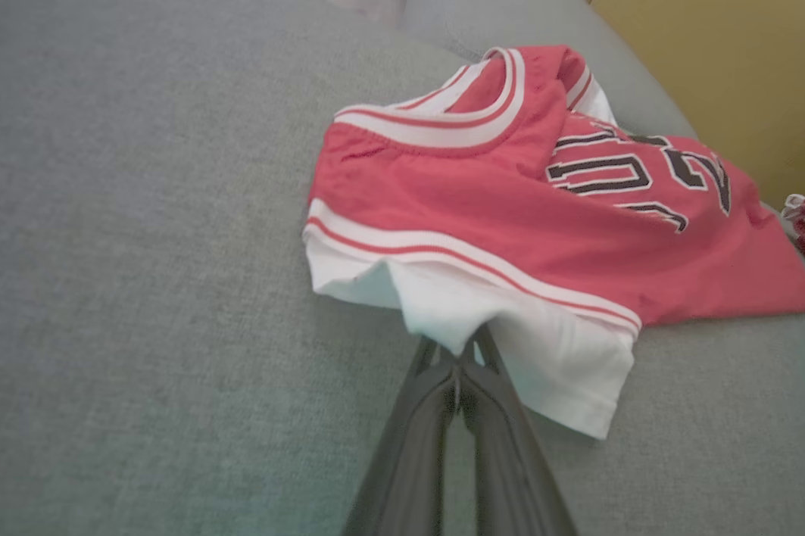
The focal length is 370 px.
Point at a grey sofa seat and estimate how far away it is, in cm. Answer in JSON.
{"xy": [184, 384], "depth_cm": 10.8}
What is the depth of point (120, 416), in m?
0.10
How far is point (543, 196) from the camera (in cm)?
18.3
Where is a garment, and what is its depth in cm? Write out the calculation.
Location: (561, 228)
Edge pixels: (338, 113), (712, 317)
Span in pixels = sqrt((712 - 338)**2 + (317 - 113)**2) = 426 px
Physical span ~ 23.7 cm
Distance from the camera = focal length * physical span / span in pixels = 370 * 23.7 / 426 = 20.6 cm
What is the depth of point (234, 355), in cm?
11.7
